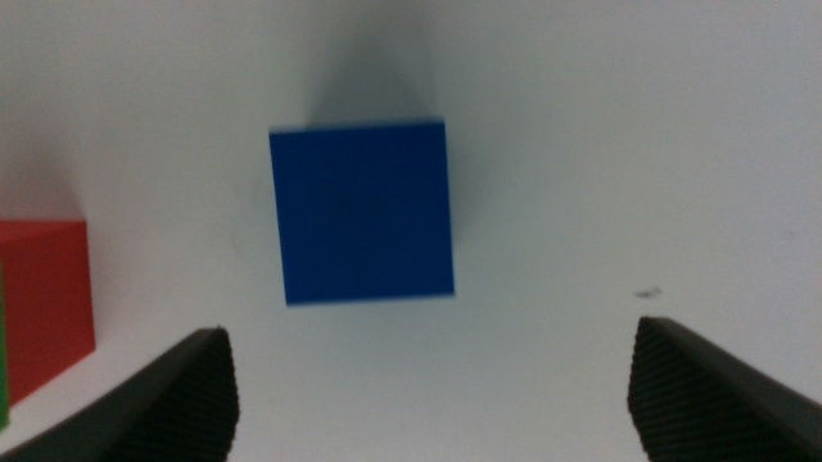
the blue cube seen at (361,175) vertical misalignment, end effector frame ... Up 1.2 inches.
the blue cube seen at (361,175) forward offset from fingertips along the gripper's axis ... 2.3 inches.
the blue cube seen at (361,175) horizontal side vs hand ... Left.
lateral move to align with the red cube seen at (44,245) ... Left 4.9 inches.
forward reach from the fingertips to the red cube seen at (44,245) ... 2.8 inches.
